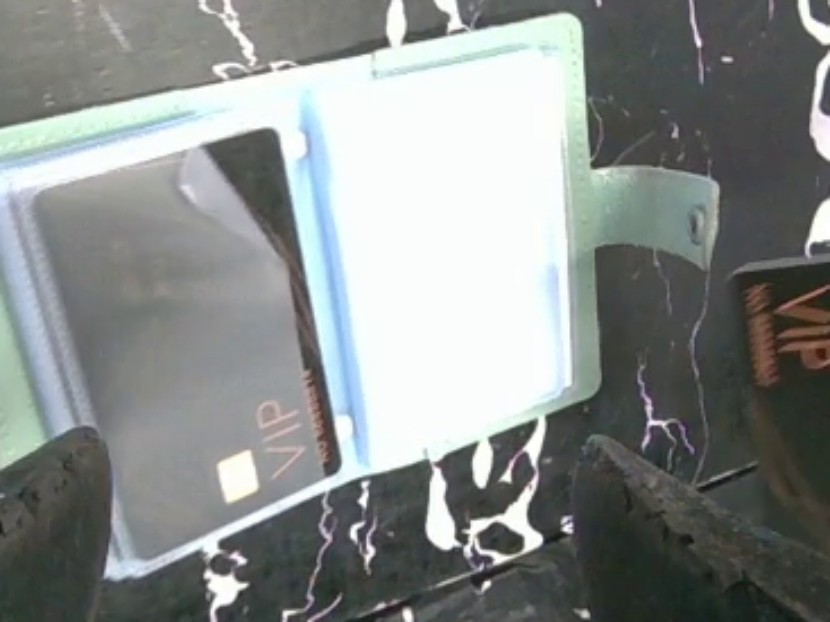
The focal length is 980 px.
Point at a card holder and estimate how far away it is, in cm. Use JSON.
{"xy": [267, 270], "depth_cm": 21.2}
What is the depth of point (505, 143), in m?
0.24
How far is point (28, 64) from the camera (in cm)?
19.3
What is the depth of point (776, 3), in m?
0.28
